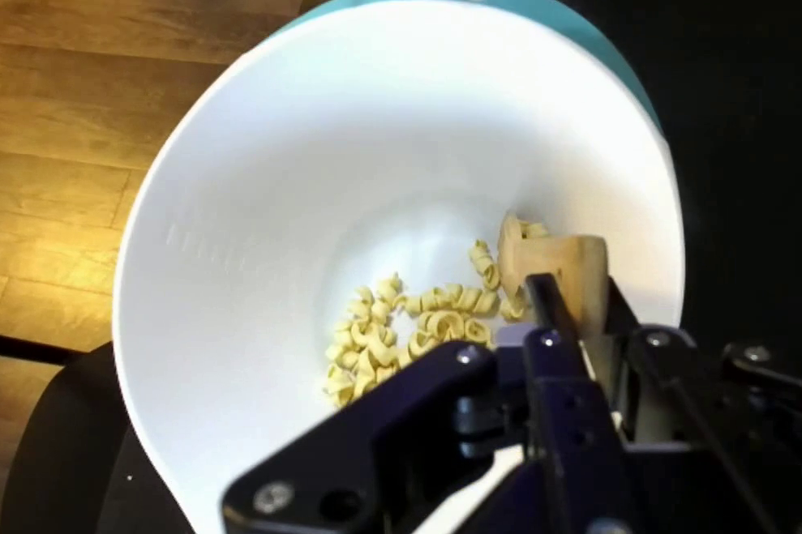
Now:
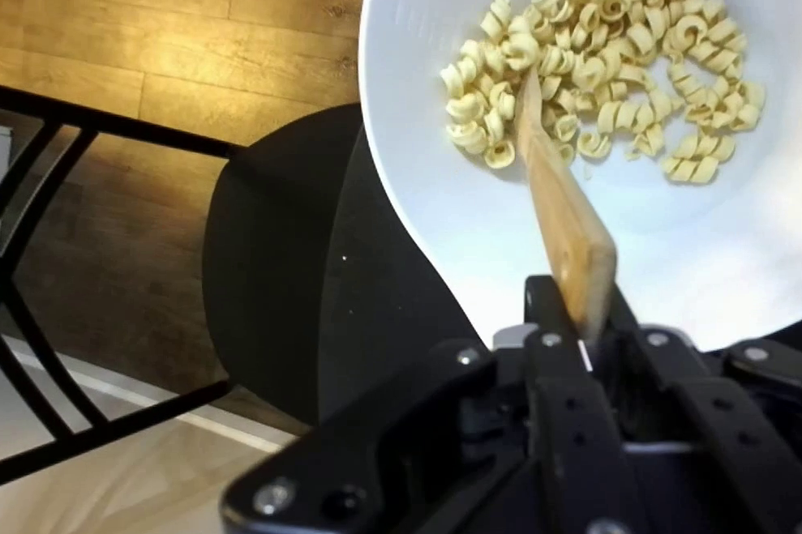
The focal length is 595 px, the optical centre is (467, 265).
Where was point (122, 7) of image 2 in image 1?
[1, 215]
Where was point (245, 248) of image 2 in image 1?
[61, 467]
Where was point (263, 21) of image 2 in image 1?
hidden
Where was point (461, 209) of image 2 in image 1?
[223, 422]
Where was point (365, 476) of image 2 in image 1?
on the gripper
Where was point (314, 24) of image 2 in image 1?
hidden
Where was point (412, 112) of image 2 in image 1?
[178, 323]
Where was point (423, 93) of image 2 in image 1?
[196, 305]
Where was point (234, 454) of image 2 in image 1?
out of view
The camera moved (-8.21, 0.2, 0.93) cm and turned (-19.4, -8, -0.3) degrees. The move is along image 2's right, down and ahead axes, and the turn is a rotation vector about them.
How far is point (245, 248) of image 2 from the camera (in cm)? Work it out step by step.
Same point in image 1: (61, 467)
Lens distortion: small
With the camera's turn undone = (61, 467) rotated by (19.4, 8, 0.3) degrees = (189, 249)
Shift in x = 189 - 245 = -56 px
Pixels from centre = 189 - 467 = -278 px
Depth = (focal length · move right - pixels from centre · move ahead) / shift = (595 · (-8.21) - (-278) · 0.93) / (-56) = (-4884.95 - (-258.54)) / (-56) = -4626.41 / (-56) = 82.6 cm
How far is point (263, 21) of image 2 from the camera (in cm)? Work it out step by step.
Same point in image 1: hidden, so can't triangulate
Estimated depth ≈ 133.3 cm
